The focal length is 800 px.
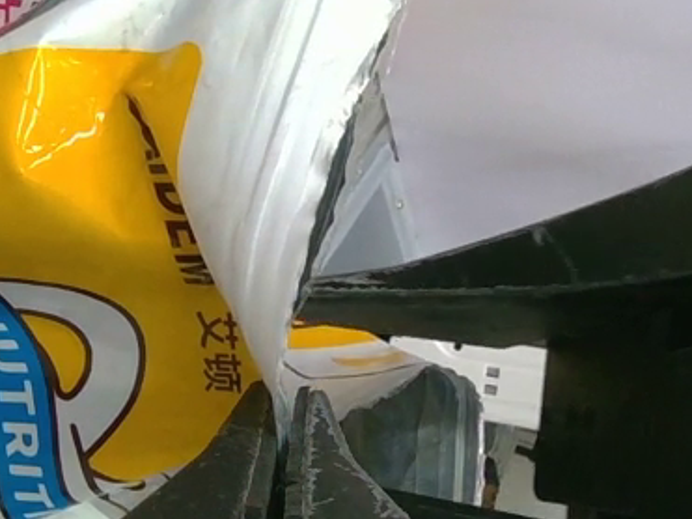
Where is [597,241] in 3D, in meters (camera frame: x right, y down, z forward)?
(0.047, -0.003, 0.150)

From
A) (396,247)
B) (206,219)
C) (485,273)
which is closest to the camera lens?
(206,219)

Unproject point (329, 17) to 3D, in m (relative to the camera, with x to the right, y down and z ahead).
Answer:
(-0.003, -0.038, 0.125)

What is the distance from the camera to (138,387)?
0.480ft

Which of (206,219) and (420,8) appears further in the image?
(420,8)

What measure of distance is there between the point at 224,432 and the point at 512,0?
0.611 meters

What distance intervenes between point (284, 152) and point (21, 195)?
4.5cm

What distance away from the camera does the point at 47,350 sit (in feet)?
0.477

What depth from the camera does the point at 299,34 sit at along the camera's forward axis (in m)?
0.124

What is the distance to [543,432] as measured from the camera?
0.195m

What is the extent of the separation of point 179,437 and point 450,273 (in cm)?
6.3

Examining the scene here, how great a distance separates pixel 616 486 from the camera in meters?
0.161

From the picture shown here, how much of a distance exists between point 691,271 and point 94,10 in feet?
0.350

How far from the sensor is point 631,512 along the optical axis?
0.155 m

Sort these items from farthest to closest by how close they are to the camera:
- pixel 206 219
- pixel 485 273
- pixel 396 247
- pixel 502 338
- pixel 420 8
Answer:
1. pixel 396 247
2. pixel 420 8
3. pixel 502 338
4. pixel 485 273
5. pixel 206 219

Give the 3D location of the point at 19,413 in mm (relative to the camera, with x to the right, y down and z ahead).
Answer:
(-62, 29, 149)

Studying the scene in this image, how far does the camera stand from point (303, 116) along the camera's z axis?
0.122 m

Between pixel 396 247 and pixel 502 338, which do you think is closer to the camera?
pixel 502 338

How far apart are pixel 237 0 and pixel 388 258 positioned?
2.358ft

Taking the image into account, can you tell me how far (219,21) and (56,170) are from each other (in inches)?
1.40

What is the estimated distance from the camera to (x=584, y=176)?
29.12 inches

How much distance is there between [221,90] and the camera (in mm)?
125

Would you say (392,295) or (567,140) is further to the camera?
(567,140)
